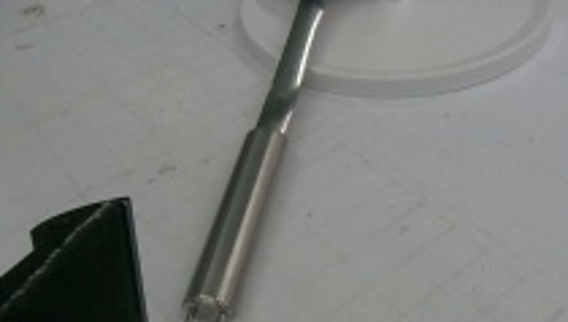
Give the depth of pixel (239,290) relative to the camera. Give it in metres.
Pixel (239,290) sits about 0.244 metres away.
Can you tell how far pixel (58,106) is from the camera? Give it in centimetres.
36.9 centimetres or so.
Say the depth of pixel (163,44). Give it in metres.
It's about 0.409 metres away.
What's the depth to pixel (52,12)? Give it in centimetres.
Depth: 46.7 centimetres.
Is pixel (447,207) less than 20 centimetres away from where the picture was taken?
No
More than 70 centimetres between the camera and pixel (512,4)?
No
